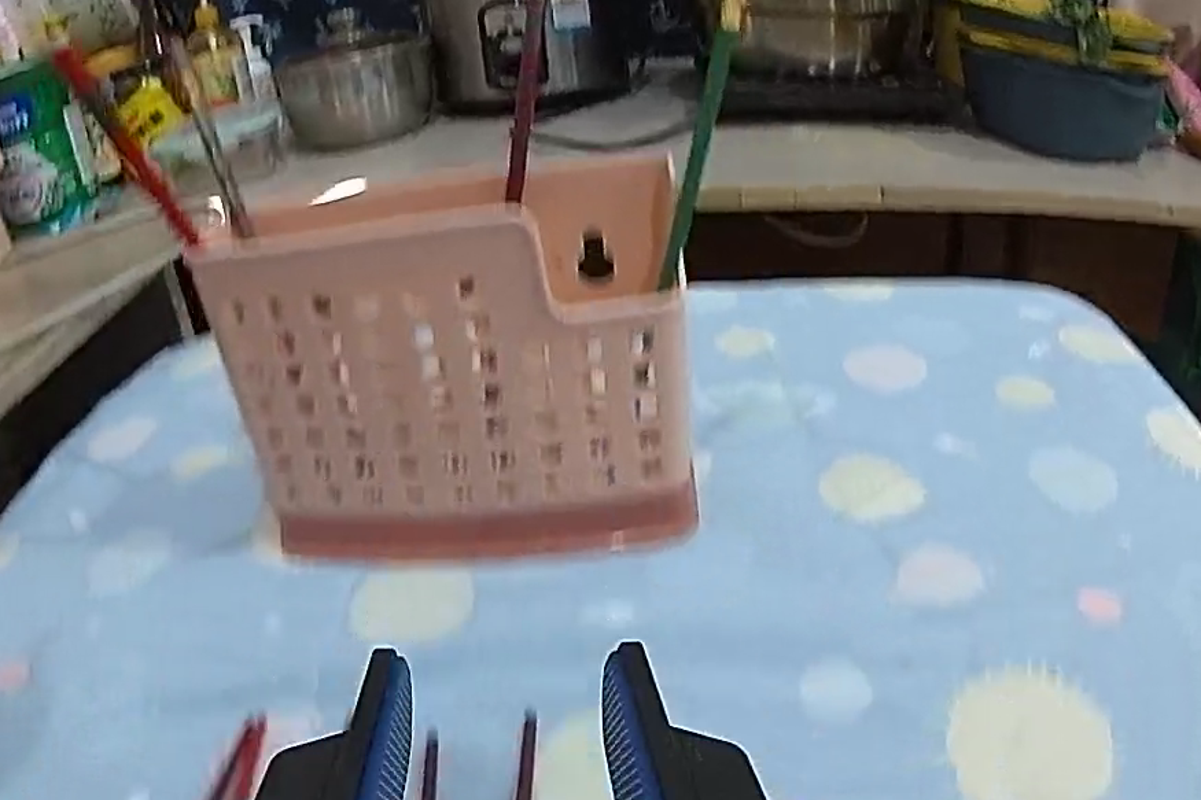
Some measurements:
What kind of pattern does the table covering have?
It has a pattern of scattered round spots in colours like pale yellow and pink.
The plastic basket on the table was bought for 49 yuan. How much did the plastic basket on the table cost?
It cost 49 yuan.
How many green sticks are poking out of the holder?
There is one green stick poking out of it.
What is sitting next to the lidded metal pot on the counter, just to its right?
A large silver and black cooker is just to the right of the metal pot.
For a two-finger grasp, how wide is the pink holder at (459, 382)? Answer in centimetres. Number only.
18.0
